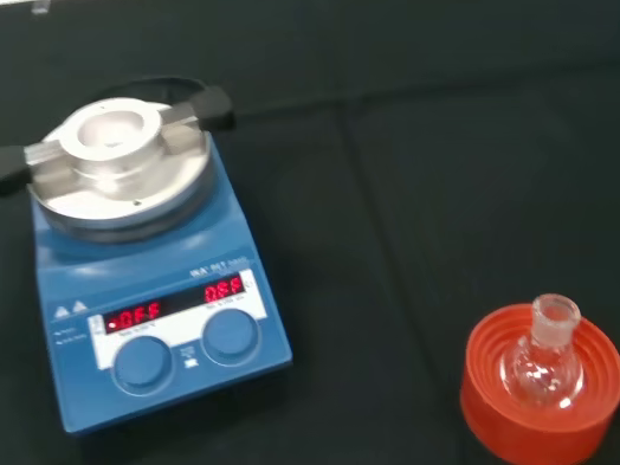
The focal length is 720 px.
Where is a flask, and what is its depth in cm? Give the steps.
Position in the image: (542, 362)
Edges: (507, 353), (575, 353)
Size in pixels = 575 - 507 = 68 px
Physical size ≈ 4.0 cm
Depth = focal length * physical size / size in pixels = 720 * 4.0 / 68 = 42.4 cm
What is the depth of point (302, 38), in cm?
84.9
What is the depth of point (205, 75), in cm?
80.9
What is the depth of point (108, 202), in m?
0.538
